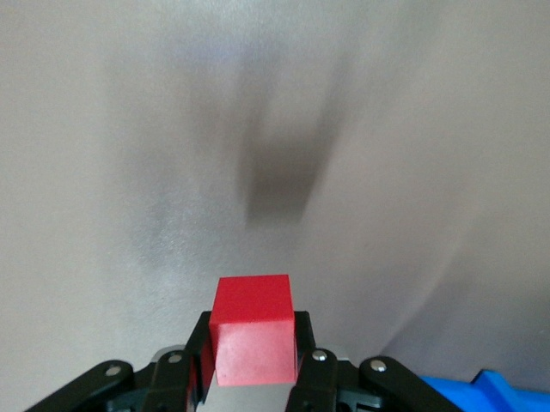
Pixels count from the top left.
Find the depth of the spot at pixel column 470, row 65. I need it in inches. 7.5
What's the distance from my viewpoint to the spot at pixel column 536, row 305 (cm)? 28.0
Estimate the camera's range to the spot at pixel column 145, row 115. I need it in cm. 18.1
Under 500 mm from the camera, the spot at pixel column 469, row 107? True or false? True.
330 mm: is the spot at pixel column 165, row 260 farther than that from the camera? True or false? False.
